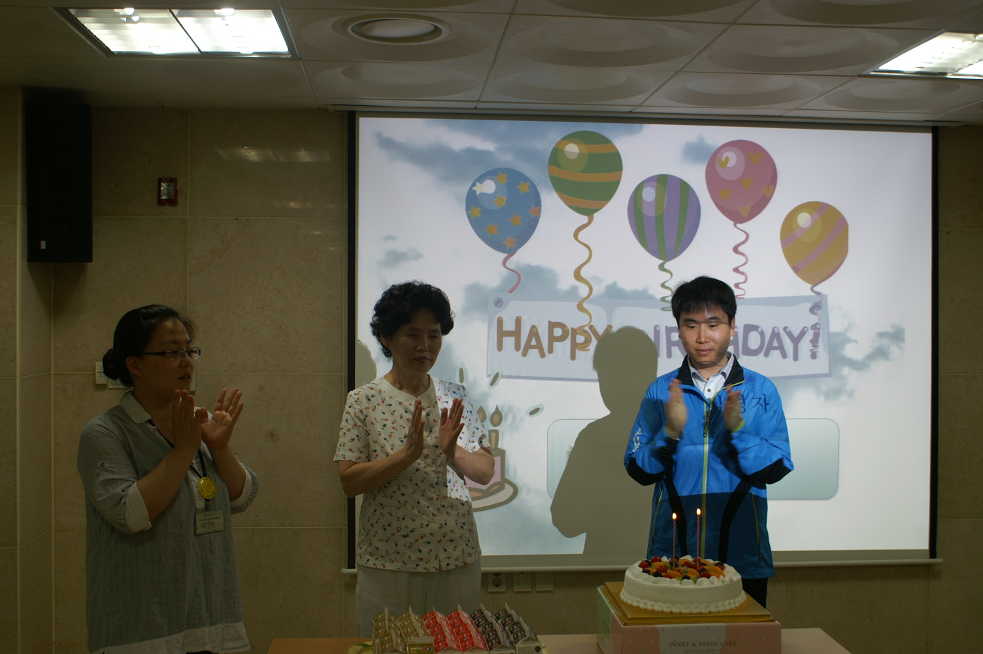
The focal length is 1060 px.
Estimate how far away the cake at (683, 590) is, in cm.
236.0
